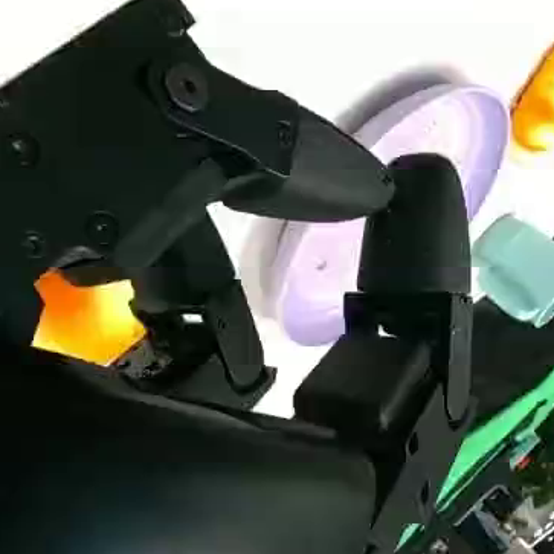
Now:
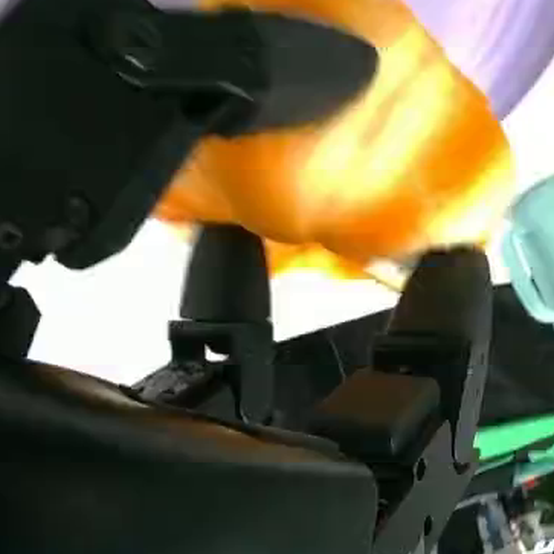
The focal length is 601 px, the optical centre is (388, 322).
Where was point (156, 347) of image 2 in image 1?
hidden
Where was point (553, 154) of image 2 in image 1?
[489, 214]
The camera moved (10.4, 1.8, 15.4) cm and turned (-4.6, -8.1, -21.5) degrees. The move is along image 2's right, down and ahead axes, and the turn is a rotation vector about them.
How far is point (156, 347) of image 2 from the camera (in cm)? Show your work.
Match in image 1: hidden, so can't triangulate
Depth by eye ≈ 38.8 cm
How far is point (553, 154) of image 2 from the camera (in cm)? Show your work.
Match in image 1: (489, 214)
Lens distortion: small
Corrected for the turn = (489, 214) rotated by (4.6, 8.1, 21.5) degrees = (624, 223)
Shift in x = 624 − 553 = 71 px
Pixels from centre = 624 − 388 = 236 px
Depth = (focal length × move right − pixels from centre × move ahead) / shift = (601 × 10.4 − 236 × 15.4) / 71 = (6250.4 − 3634.4) / 71 = 2616 / 71 = 36.8 cm
